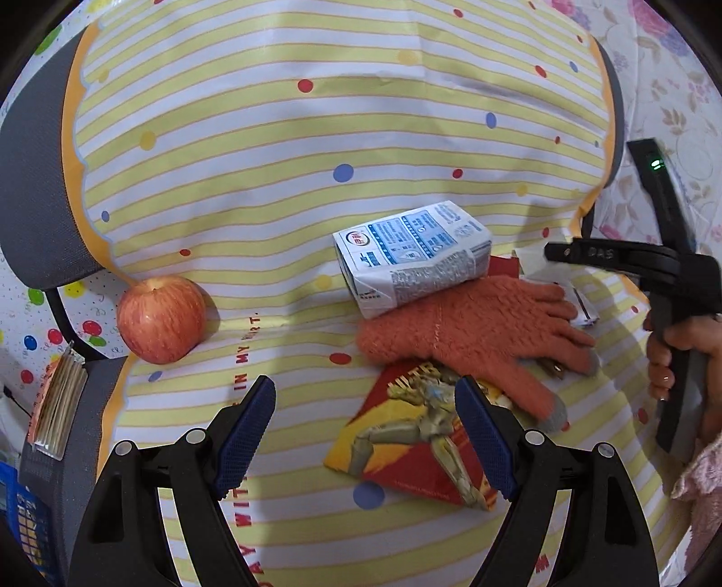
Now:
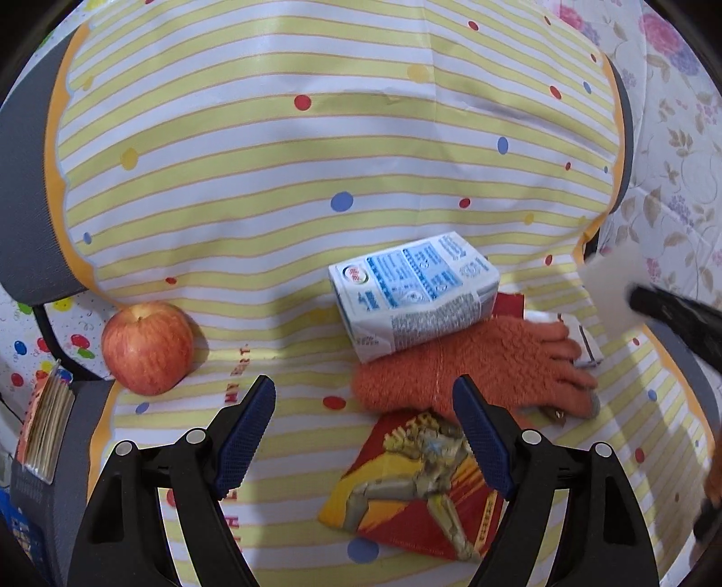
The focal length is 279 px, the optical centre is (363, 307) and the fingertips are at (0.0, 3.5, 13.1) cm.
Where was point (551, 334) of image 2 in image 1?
[547, 294]
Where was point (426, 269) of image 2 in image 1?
[423, 233]
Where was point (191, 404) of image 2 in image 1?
[203, 368]
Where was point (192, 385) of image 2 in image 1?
[204, 351]
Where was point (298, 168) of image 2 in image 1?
[302, 143]
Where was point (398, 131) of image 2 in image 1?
[391, 109]
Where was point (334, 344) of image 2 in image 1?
[340, 309]
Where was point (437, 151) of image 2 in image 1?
[428, 126]
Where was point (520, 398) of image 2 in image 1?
[517, 348]
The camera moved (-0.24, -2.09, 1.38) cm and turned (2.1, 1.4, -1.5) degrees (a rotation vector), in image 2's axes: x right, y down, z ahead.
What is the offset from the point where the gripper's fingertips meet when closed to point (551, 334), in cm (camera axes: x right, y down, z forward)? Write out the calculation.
In image 1: (547, 294)
Lens distortion: too large to triangulate
Depth ≈ 18.4 cm
Right of the camera ≈ 15.0 cm
Down from the camera ≈ 2.1 cm
From the fingertips = (right, down, depth) - fingertips = (15.0, 2.1, 18.4) - (0.0, 3.5, 13.1) = (15.0, -1.4, 5.3) cm
Between the fingers? no
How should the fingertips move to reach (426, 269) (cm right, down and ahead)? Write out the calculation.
In image 1: (423, 233)
Lens distortion: too large to triangulate
Depth ≈ 18.9 cm
Right of the camera = (x - centre x) · depth / focal length = (426 - 363) · 18.9 / 279 = 4.3 cm
Down from the camera = (y - centre y) · depth / focal length = (269 - 307) · 18.9 / 279 = -2.6 cm
From the fingertips = (right, down, depth) - fingertips = (4.3, -2.6, 18.9) - (0.0, 3.5, 13.1) = (4.3, -6.1, 5.8) cm
Between the fingers? no
